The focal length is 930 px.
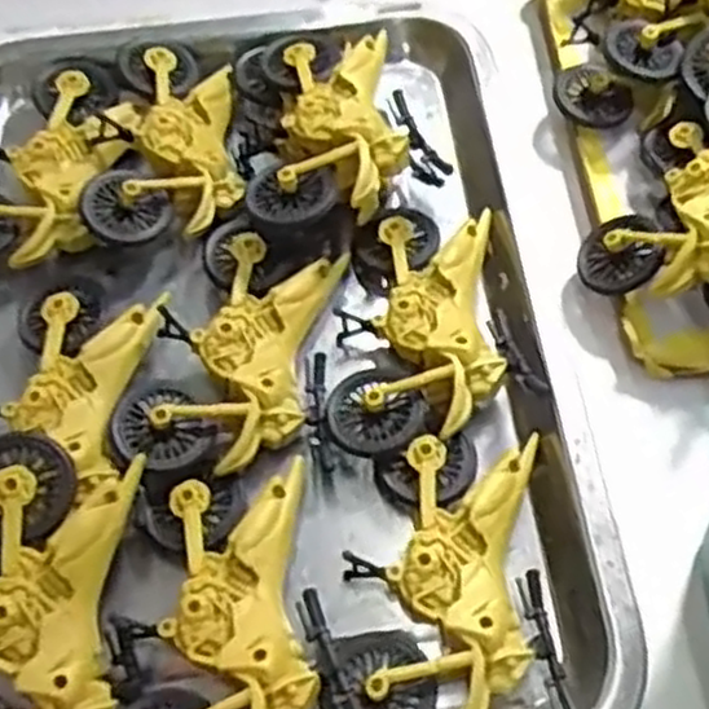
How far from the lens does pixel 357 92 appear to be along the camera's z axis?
40.3 centimetres

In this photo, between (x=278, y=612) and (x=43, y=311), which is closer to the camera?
(x=278, y=612)

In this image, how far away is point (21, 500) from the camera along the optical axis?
12.86 inches

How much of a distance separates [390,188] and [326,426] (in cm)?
12.5

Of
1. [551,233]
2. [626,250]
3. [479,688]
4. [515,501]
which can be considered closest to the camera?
[479,688]

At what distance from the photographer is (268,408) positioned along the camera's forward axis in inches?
13.95

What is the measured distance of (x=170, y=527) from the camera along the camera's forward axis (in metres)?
0.35

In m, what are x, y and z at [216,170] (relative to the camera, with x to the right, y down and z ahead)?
(-0.060, -0.080, 0.404)

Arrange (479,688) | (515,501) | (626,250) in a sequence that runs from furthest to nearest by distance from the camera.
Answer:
1. (626,250)
2. (515,501)
3. (479,688)

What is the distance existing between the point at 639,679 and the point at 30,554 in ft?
0.68

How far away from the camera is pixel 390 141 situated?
378 mm

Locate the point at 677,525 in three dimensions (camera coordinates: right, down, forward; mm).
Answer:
(122, 65, 349)

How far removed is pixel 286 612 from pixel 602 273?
18.3 cm

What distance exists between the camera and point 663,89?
0.42m

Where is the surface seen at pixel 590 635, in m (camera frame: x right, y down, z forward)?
(0.082, 0.098, 0.325)

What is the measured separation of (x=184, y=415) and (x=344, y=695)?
11.4cm

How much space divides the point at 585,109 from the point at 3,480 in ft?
0.97

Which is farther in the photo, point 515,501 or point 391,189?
point 391,189

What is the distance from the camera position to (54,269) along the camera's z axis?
0.41 m

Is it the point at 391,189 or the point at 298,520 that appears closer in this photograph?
the point at 298,520

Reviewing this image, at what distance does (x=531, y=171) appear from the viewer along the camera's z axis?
427 mm

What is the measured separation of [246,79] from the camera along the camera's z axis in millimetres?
440

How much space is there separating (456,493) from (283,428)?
0.227 ft
